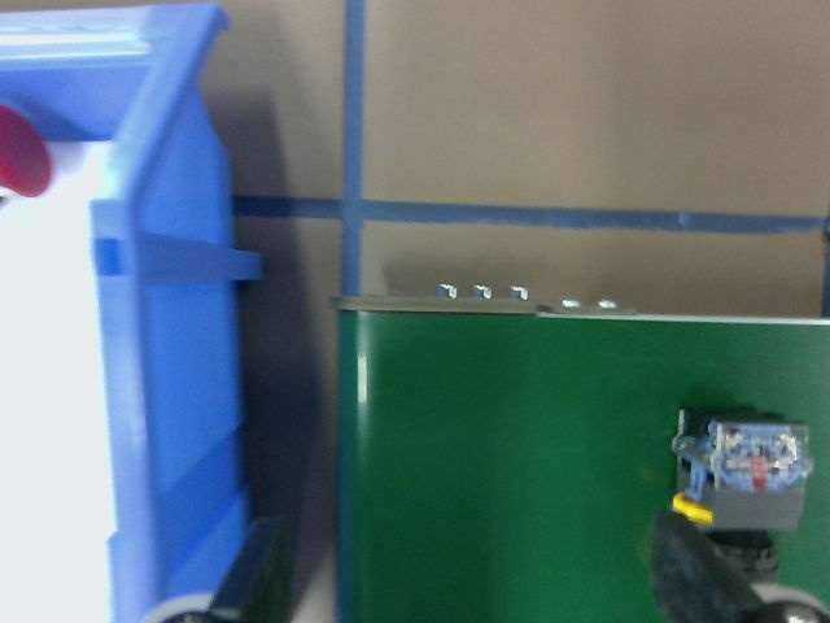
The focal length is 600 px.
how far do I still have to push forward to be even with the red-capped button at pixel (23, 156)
Approximately 9.7 cm.
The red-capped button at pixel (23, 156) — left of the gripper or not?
Yes.
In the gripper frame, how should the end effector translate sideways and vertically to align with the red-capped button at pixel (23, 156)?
17.5 cm left, 11.2 cm up.
